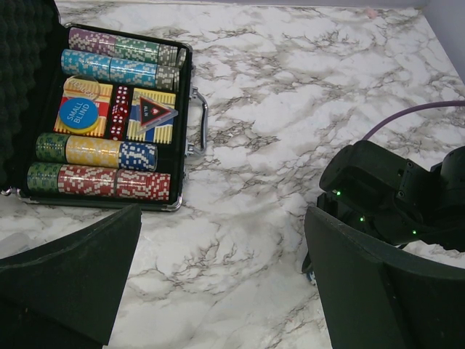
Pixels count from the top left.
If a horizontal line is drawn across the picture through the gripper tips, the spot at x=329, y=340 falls below it.
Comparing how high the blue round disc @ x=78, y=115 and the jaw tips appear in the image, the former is higher.
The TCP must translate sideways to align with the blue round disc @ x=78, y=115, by 21.5 centimetres left.
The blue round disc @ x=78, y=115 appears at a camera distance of 40.1 centimetres.
